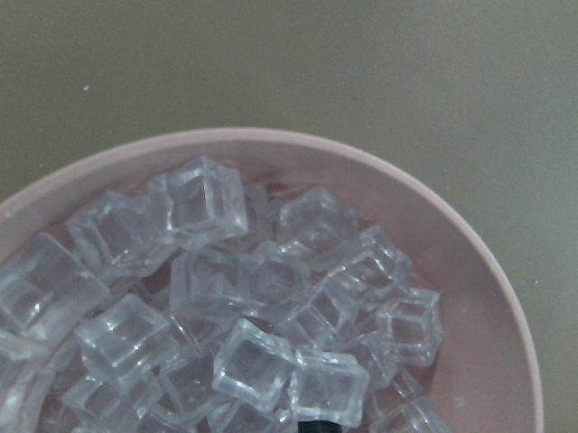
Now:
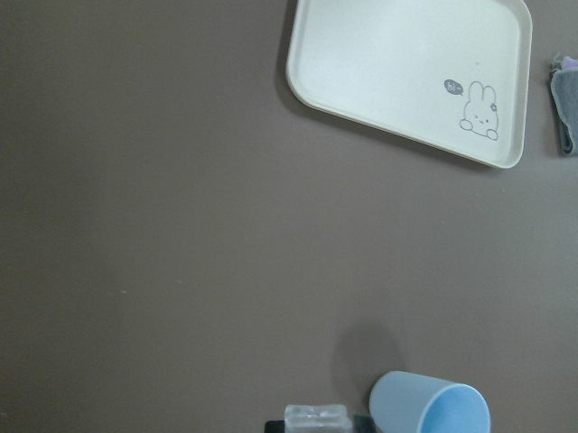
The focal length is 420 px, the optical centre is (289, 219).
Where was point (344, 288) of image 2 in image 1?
out of view
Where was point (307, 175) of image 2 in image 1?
out of view
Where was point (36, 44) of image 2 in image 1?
out of view
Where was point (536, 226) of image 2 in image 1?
out of view
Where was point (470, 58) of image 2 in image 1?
out of view
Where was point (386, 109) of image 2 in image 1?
out of view
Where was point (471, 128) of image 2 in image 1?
out of view
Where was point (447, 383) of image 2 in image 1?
out of view
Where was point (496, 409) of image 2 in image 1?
out of view
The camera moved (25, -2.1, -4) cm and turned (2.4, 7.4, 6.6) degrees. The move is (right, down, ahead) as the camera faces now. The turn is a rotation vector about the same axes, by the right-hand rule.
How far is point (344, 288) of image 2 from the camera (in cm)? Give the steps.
In image 1: out of view, so can't triangulate
Depth ≈ 40.0 cm
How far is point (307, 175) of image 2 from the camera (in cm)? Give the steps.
In image 1: out of view, so can't triangulate
Depth ≈ 39.1 cm
